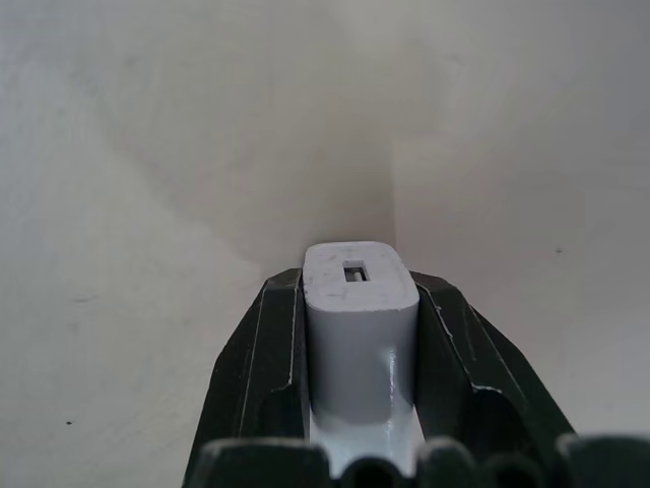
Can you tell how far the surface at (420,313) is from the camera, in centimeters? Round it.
It's 8 centimeters away.
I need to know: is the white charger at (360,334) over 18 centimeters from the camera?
No
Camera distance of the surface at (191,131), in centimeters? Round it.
Approximately 9 centimeters.
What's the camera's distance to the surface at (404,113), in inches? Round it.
Roughly 4 inches from the viewpoint.
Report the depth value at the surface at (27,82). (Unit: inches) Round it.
Its depth is about 3 inches.
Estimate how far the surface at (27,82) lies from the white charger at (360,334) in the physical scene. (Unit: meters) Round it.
Roughly 0.09 meters.
